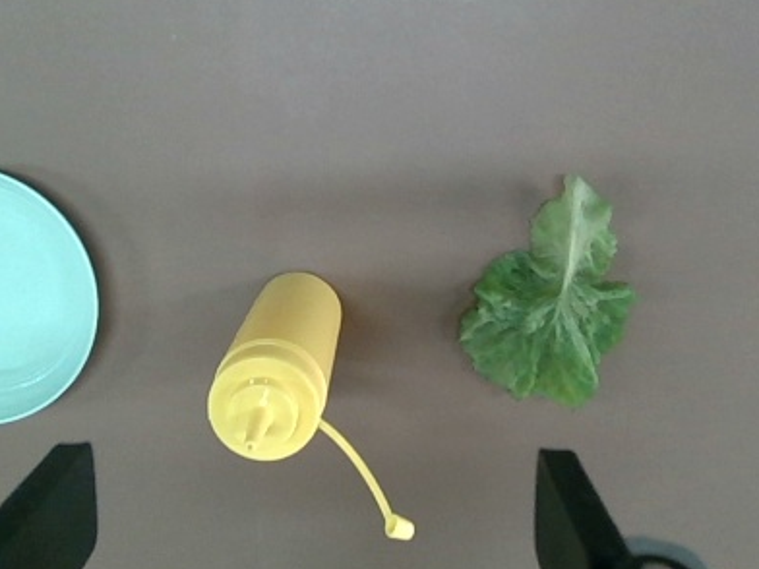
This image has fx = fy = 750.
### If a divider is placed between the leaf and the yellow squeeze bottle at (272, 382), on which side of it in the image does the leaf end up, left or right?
right

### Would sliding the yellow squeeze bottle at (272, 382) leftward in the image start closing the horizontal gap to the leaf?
no

